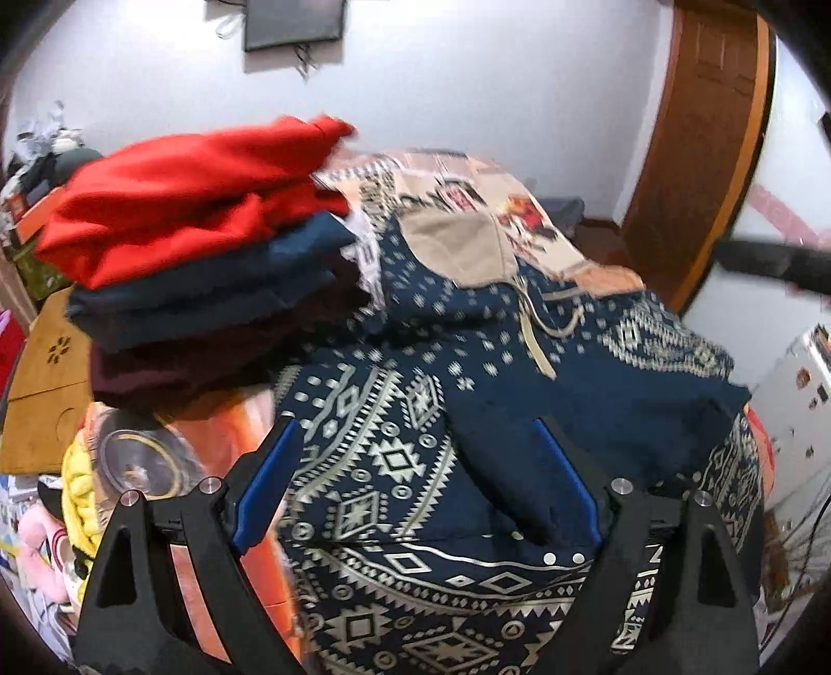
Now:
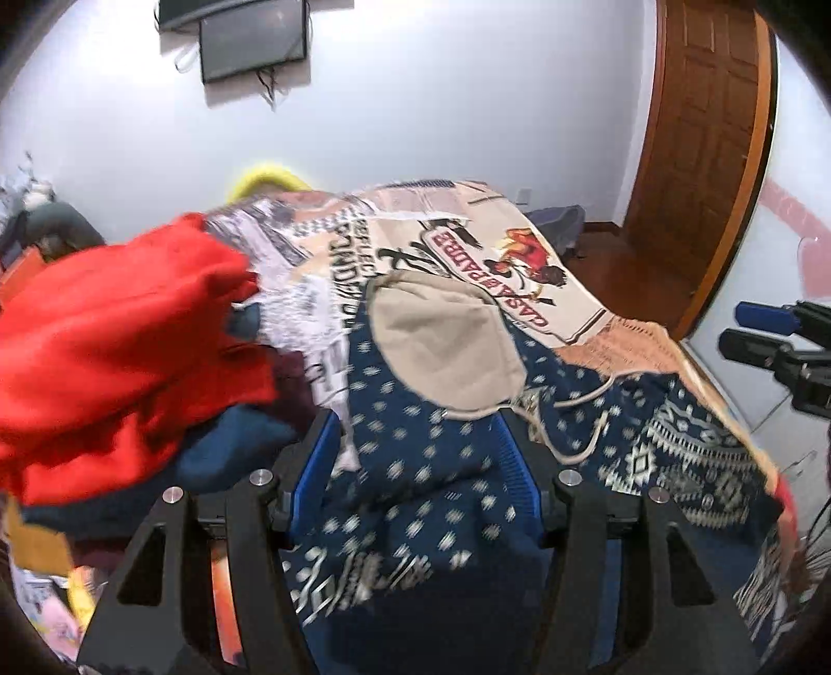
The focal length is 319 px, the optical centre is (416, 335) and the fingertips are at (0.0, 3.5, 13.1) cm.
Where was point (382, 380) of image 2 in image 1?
[408, 261]
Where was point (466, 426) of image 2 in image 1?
[470, 291]
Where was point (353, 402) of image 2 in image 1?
[386, 268]
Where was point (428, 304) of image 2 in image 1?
[445, 215]
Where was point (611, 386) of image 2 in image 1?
[587, 292]
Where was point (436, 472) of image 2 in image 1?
[448, 309]
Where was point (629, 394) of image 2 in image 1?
[601, 303]
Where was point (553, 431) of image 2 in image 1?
[540, 309]
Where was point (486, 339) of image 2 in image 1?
[489, 236]
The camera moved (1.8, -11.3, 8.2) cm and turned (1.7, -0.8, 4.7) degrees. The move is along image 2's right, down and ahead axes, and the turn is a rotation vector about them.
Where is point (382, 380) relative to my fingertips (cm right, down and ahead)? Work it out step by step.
In image 1: (408, 261)
Lens distortion: small
With the camera's turn undone = (408, 261) rotated by (-1.7, 0.8, -4.7) degrees = (407, 272)
Shift in y = 272 − 380 = -108 px
Pixels from centre = 272 − 335 = -63 px
Depth = (focal length × move down − pixels from centre × move ahead) / shift = (319 × (-11.3) − (-63) × 8.2) / (-108) = (-3604.7 − (-516.6)) / (-108) = -3088.1 / (-108) = 28.6 cm
Right of the camera = (x − centre x) × depth / focal length = (382 − 416) × 28.6 / 319 = -3.0 cm
Down from the camera = (y − centre y) × depth / focal length = (380 − 335) × 28.6 / 319 = 4.0 cm
Offset = (right, down, depth) − fingertips = (-3.0, 4.0, 28.6) − (0.0, 3.5, 13.1) = (-3.0, 0.5, 15.5) cm
Between the fingers? no
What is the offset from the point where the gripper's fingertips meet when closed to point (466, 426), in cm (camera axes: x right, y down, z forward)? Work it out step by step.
In image 1: (470, 291)
Lens distortion: small
With the camera's turn undone = (470, 291) rotated by (-1.7, 0.8, -4.7) degrees = (471, 296)
Shift in y = 296 − 426 = -130 px
Pixels from centre = 296 − 335 = -39 px
Depth = (focal length × move down − pixels from centre × move ahead) / shift = (319 × (-11.3) − (-39) × 8.2) / (-130) = (-3604.7 − (-319.8)) / (-130) = -3284.9 / (-130) = 25.3 cm
Right of the camera ≈ 4.1 cm
Down from the camera ≈ 7.5 cm
Offset = (right, down, depth) − fingertips = (4.1, 7.5, 25.3) − (0.0, 3.5, 13.1) = (4.1, 4.0, 12.2) cm
Between the fingers? no
